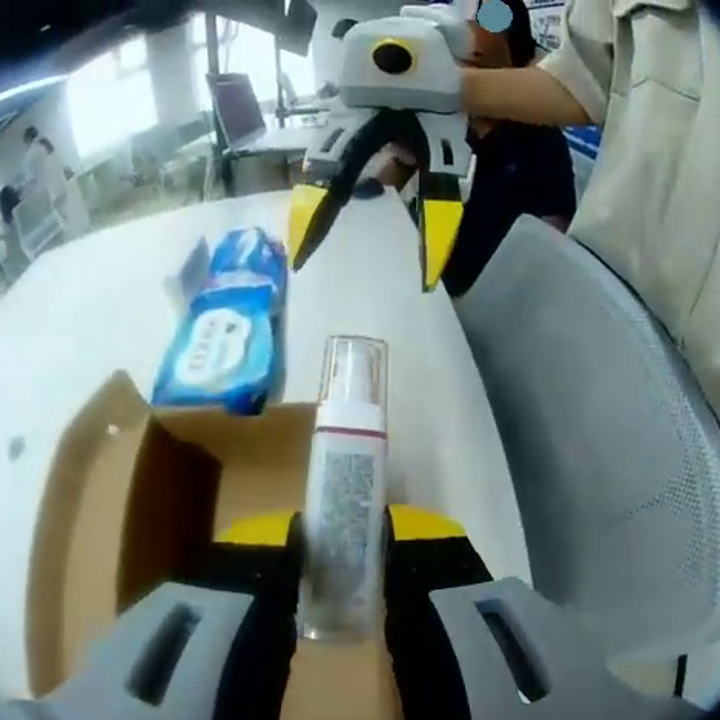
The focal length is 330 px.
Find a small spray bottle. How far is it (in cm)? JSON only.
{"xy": [346, 487], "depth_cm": 10.3}
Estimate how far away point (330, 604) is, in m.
0.085
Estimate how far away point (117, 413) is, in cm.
21.9
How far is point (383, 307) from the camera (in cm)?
40.2
